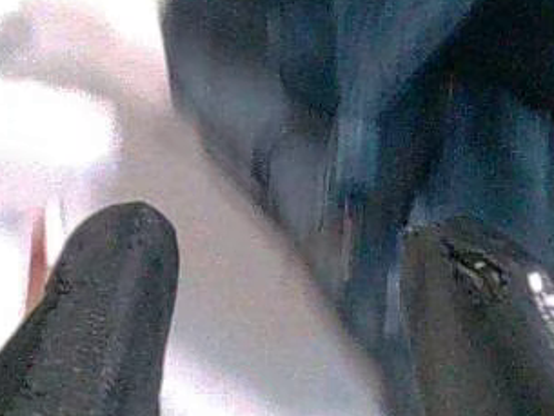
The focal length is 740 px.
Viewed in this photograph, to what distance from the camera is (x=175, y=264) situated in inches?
3.72

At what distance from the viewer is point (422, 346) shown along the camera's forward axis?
9.2cm

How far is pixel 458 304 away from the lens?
80 mm

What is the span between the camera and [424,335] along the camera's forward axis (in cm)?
9.1

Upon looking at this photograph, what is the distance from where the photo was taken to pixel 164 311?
0.281 feet

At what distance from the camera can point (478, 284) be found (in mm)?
77

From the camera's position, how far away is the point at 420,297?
0.305ft

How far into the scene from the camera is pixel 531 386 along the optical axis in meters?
0.066

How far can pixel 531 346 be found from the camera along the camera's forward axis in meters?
0.068

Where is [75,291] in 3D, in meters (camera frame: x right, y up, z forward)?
(-0.020, -0.008, 0.073)
